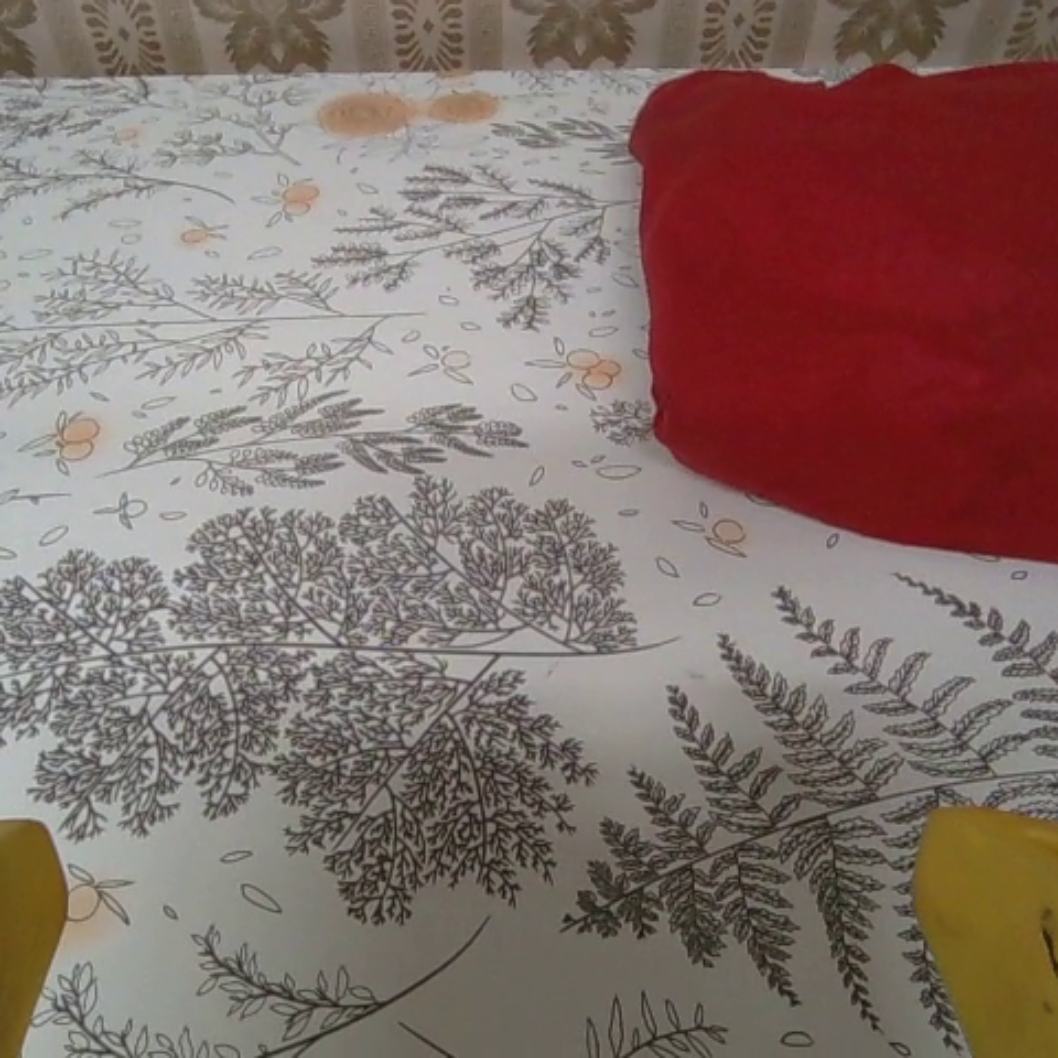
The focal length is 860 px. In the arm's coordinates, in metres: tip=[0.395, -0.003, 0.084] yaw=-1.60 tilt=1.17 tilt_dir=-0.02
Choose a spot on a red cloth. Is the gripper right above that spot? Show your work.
Red cloth: pixel (911, 276)
Spot straight below the gripper: (500, 1010)
Offset right in the picture ≈ 0.099 m
Offset up in the picture ≈ 0.138 m
Picture right, in the arm's axes = (cos(yaw), sin(yaw)) = (cos(-1.60), sin(-1.60)) = (-0.029, -1.000)
Picture up, in the arm's axes = (-sin(yaw), cos(yaw)) = (1.000, -0.029)
Move = offset right * picture right + offset up * picture up = 0.099 * (-0.029, -1.000) + 0.138 * (1.000, -0.029) = (0.135, -0.103) m
Goal = tip + move = (0.395, -0.003) + (0.135, -0.103) = (0.530, -0.106) m
Length of the move = sqrt(0.135^2 + (-0.103)^2) = 0.170 m
Lined up (within 0.02 m)? 0.170 >= 0.02, so no
